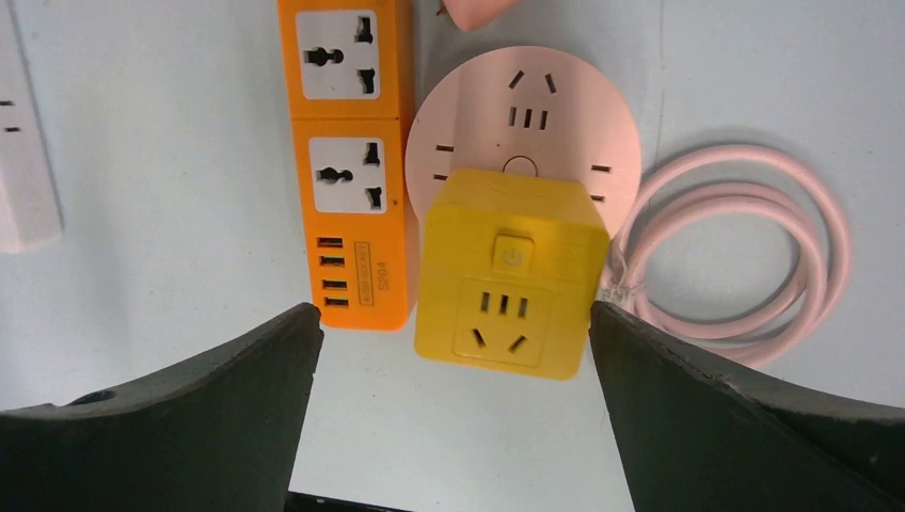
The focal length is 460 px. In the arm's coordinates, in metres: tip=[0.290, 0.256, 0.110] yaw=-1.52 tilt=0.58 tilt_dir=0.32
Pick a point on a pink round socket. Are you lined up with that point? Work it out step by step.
Pink round socket: at (534, 85)
Where the gripper would land: (459, 298)
Offset right in the image ~ 0.021 m
Offset up in the image ~ 0.071 m
Image right, in the arm's axes = (cos(yaw), sin(yaw)) = (cos(-1.52), sin(-1.52)) = (0.051, -0.999)
Image up, in the arm's axes = (-sin(yaw), cos(yaw)) = (0.999, 0.051)
Move = offset right * image right + offset up * image up = 0.021 * (0.051, -0.999) + 0.071 * (0.999, 0.051) = (0.072, -0.017) m
Goal = tip + move = (0.290, 0.256) + (0.072, -0.017) = (0.362, 0.239) m
Length of the move = sqrt(0.072**2 + (-0.017)**2) = 0.074 m
Lined up (within 0.02 m)? 0.074 >= 0.02, so no
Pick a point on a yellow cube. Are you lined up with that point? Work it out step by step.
Yellow cube: at (507, 272)
Where the gripper would land: (459, 298)
Offset right in the image ~ 0.016 m
Offset up in the image ~ 0.011 m
Image right, in the arm's axes = (cos(yaw), sin(yaw)) = (cos(-1.52), sin(-1.52)) = (0.051, -0.999)
Image up, in the arm's axes = (-sin(yaw), cos(yaw)) = (0.999, 0.051)
Move = offset right * image right + offset up * image up = 0.016 * (0.051, -0.999) + 0.011 * (0.999, 0.051) = (0.012, -0.015) m
Goal = tip + move = (0.290, 0.256) + (0.012, -0.015) = (0.302, 0.241) m
Length of the move = sqrt(0.012**2 + (-0.015)**2) = 0.019 m
Lined up (within 0.02 m)? 0.019 < 0.02, so yes
